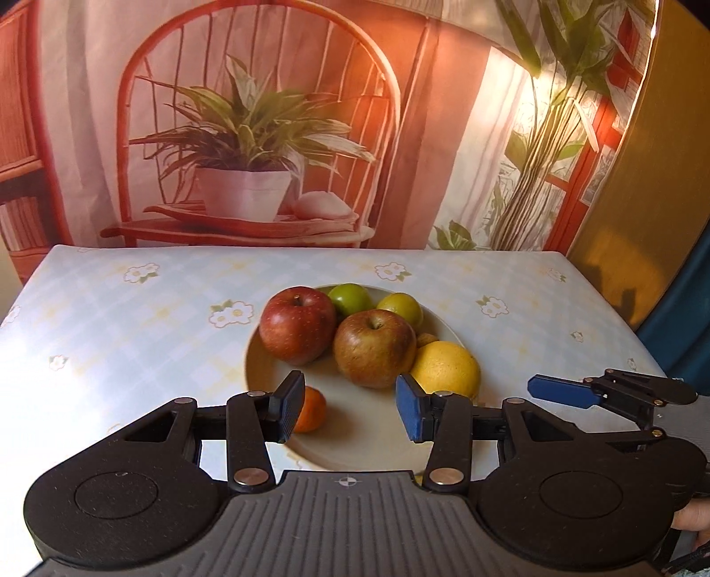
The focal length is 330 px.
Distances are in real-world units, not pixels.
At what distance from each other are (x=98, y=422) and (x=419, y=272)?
36.4 cm

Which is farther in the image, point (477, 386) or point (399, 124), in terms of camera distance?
point (399, 124)

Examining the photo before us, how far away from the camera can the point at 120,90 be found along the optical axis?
27.1cm

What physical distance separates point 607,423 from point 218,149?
1.803 feet

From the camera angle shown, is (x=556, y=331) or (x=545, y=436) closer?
(x=545, y=436)

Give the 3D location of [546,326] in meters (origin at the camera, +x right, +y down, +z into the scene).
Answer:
(0.240, 0.036, 0.350)

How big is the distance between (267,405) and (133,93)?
0.413 m

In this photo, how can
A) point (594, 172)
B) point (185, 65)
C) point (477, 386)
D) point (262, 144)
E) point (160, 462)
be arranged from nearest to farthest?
point (160, 462), point (477, 386), point (185, 65), point (262, 144), point (594, 172)

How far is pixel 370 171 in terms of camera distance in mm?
431

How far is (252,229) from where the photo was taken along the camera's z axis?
0.452m

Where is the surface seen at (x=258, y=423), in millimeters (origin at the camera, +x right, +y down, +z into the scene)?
(-24, 33, 79)

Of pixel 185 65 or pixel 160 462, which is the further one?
pixel 185 65

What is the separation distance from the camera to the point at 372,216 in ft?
1.588

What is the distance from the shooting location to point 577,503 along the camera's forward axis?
0.140 ft

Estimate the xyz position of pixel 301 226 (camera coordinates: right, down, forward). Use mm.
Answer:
(-70, -100, 465)

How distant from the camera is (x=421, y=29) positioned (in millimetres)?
298

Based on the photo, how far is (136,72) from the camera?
262mm

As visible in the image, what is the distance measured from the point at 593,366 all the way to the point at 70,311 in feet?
1.904

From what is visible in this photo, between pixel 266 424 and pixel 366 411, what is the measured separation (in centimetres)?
15.6

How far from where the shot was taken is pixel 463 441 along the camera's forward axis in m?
0.070

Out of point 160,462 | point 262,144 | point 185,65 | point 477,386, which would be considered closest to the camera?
point 160,462

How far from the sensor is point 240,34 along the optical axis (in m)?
0.270

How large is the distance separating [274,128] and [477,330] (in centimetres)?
33.5
